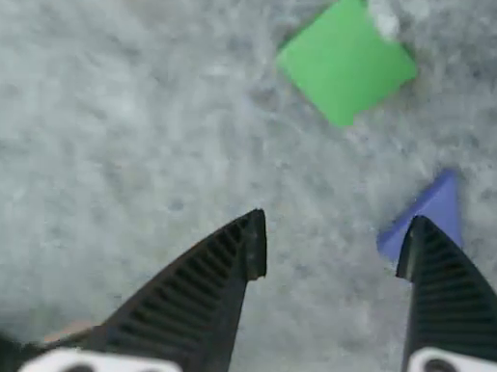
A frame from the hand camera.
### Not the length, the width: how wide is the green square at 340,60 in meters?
0.032 m

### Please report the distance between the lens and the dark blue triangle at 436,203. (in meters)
0.169 m

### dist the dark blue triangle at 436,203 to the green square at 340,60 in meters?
0.069 m

